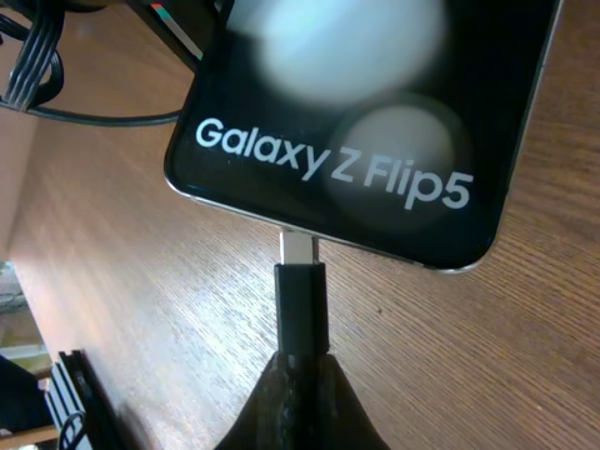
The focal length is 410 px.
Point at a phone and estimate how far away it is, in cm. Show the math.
Position in the image: (354, 113)
Opposite edges: (207, 51), (520, 141)
Span in the image = sqrt((520 - 207)^2 + (141 - 51)^2) = 326 px
Physical span ≈ 7.0 cm
Distance = focal length * physical span / span in the image = 410 * 7.0 / 326 = 8.8 cm
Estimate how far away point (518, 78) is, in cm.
7.5
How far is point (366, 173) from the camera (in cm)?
7.9
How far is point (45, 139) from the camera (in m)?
0.59
